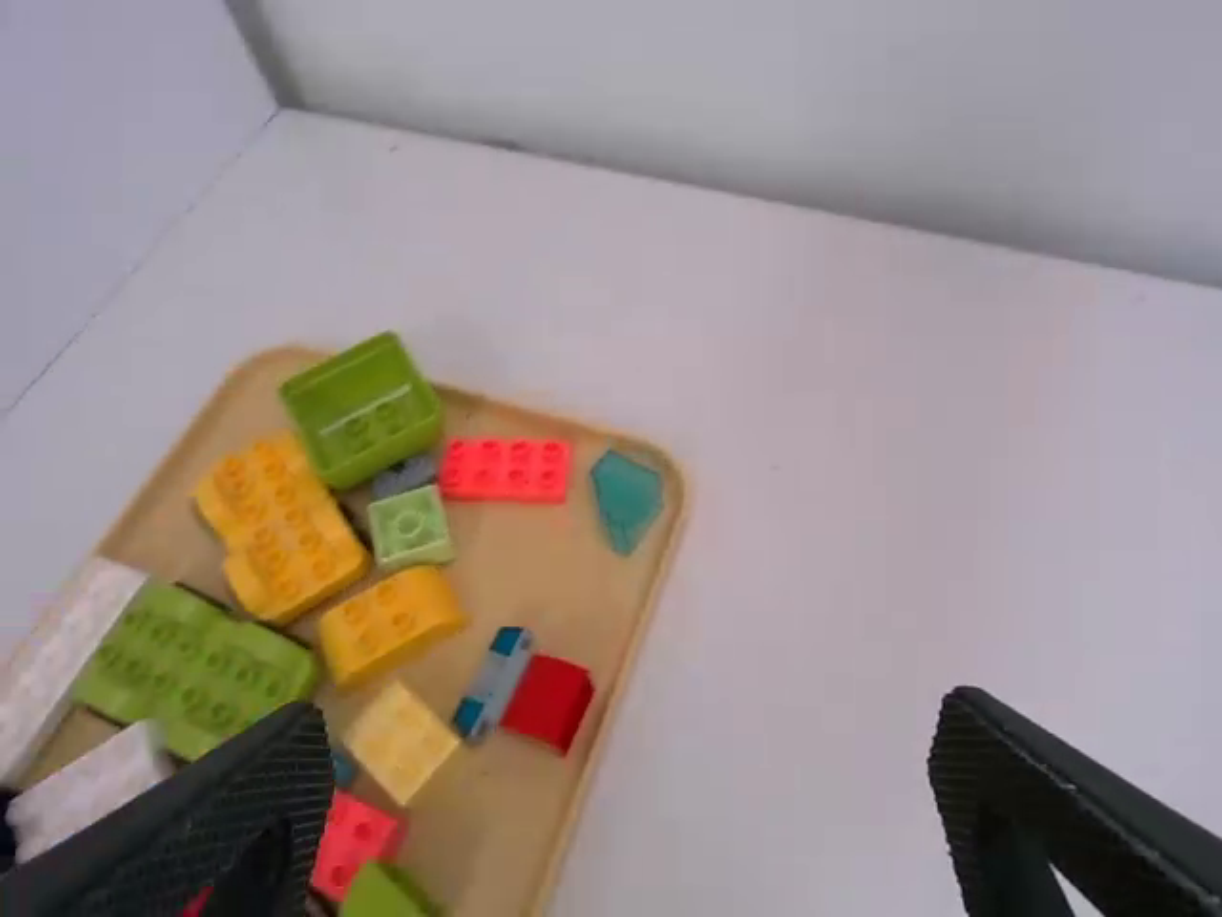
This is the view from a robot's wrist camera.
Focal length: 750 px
[INFO] the green brick seen at (x=365, y=409) est. width: 69mm
[INFO] gripper opening for the large yellow-orange brick seen at (x=289, y=533): 55mm
[INFO] distant one of the green brick seen at (x=365, y=409), the dark red block seen at (x=548, y=702): The green brick
[INFO] line length the green brick seen at (x=365, y=409) to the dark red block seen at (x=548, y=702): 184mm
[INFO] distance from camera to the red brick seen at (x=506, y=469): 373mm
